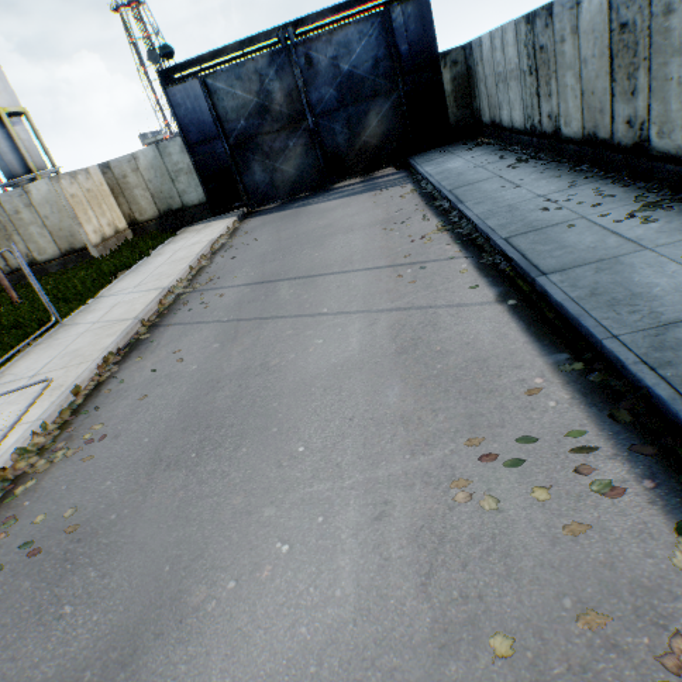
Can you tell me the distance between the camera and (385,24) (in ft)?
57.0

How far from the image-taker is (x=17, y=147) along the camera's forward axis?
109 feet

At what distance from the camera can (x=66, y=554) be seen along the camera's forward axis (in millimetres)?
4440

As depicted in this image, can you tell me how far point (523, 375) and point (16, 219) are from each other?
2036cm

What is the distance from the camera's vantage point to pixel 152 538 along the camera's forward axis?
14.1 feet

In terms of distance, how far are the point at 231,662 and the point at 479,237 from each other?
7.90 meters

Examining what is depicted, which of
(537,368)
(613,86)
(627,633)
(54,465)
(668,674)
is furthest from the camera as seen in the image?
(613,86)

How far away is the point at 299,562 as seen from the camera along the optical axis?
3.62 m

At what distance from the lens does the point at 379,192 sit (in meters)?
15.7

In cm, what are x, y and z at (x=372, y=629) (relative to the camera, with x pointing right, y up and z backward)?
(21, -191, -303)

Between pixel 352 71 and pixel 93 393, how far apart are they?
53.9ft

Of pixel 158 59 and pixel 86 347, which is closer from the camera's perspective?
pixel 86 347

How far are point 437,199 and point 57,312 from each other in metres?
10.9

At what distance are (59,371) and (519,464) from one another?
831cm

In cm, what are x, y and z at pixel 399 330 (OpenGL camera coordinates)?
(84, 16, -652)

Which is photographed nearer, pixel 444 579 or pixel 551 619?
pixel 551 619

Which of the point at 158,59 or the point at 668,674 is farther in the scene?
the point at 158,59

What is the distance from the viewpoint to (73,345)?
9654 millimetres

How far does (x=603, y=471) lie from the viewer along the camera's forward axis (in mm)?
3585

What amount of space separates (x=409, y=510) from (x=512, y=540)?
815mm

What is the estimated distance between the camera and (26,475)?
19.5 feet

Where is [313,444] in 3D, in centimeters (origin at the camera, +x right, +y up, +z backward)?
(-30, -110, -485)

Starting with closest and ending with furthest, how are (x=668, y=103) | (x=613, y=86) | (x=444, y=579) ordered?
(x=444, y=579)
(x=668, y=103)
(x=613, y=86)
